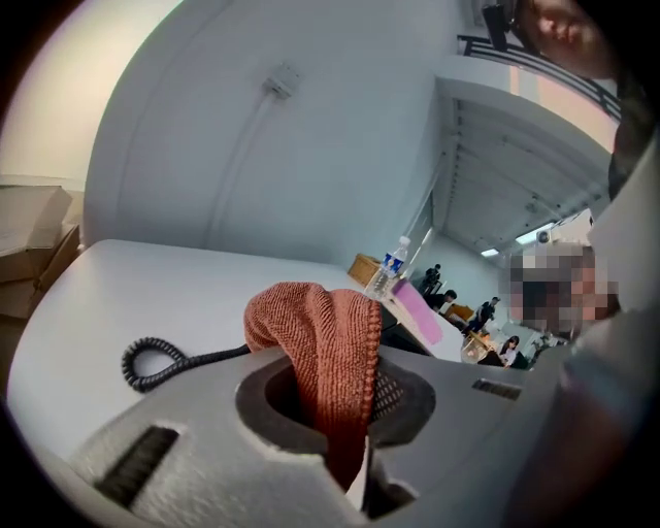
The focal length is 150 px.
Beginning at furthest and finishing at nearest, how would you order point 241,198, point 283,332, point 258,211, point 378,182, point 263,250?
1. point 378,182
2. point 263,250
3. point 258,211
4. point 241,198
5. point 283,332

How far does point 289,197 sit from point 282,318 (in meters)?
0.519

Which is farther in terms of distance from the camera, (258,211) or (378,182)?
(378,182)

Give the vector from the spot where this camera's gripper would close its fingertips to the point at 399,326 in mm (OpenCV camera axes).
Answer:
(90, 36, 91)

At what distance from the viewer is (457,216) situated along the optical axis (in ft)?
10.046

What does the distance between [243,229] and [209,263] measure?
0.660 feet

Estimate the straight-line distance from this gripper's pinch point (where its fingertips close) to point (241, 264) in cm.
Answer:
33.7

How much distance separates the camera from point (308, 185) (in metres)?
0.543

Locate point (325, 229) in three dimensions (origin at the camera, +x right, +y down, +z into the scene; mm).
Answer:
(-23, -165, 745)

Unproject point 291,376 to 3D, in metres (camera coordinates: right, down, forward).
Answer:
(-0.021, 0.062, 0.072)

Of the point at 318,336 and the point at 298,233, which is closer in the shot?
the point at 318,336

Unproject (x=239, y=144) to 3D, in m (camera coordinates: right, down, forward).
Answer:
(-0.239, -0.315, 0.319)

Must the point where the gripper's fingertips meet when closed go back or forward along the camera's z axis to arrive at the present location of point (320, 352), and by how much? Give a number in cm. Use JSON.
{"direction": "back", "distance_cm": 3.5}

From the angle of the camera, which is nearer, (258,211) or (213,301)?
(213,301)

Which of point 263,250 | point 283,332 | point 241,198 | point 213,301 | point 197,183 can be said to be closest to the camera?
point 283,332

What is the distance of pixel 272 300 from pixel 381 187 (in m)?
1.018

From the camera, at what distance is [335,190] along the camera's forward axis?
2.134ft

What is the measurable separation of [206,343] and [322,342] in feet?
0.586

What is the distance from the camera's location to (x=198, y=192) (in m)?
0.309

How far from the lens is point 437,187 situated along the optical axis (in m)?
2.363

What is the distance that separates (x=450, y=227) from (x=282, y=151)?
5.088 meters

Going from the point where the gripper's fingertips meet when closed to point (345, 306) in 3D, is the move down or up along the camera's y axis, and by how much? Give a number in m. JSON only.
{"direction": "up", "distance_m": 0.028}

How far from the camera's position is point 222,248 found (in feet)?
1.428

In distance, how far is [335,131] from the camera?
1.581 feet

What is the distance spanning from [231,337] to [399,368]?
212 mm

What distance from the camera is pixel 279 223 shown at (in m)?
0.547

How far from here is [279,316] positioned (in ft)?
0.284
